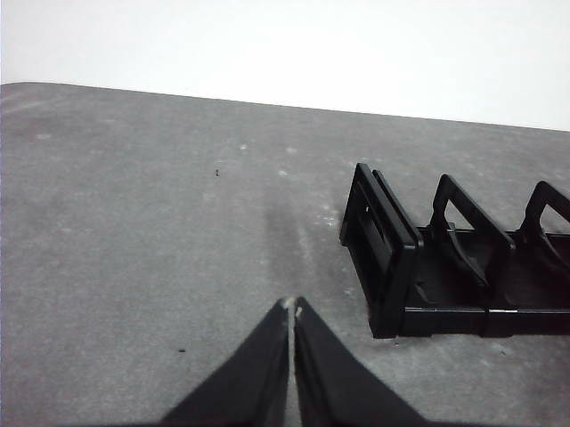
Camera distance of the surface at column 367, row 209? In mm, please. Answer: 320 mm
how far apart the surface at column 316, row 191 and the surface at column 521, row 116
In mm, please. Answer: 522 mm
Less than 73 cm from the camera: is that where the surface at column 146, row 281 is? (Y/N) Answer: Y
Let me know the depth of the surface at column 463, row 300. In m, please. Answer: 0.32 m
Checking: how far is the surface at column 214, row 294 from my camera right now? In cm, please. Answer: 30 cm
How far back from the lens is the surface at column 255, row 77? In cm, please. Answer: 69 cm
